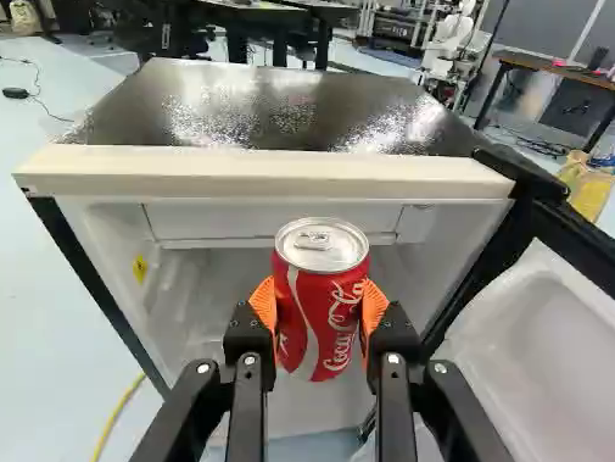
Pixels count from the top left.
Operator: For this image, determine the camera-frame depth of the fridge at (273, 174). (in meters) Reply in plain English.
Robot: The fridge at (273, 174) is at a depth of 0.248 m.
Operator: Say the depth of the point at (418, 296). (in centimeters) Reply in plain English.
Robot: The camera is separated from the point at (418, 296) by 46.7 cm.
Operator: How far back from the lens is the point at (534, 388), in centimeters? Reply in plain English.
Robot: In this image, the depth of the point at (534, 388) is roughly 27.6 cm.
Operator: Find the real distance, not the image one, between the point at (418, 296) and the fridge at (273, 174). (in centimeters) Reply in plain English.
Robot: A straight line from the point at (418, 296) to the fridge at (273, 174) would be 34.3 cm long.
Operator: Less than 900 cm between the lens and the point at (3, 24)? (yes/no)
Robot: Yes.
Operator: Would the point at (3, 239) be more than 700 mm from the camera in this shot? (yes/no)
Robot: Yes.
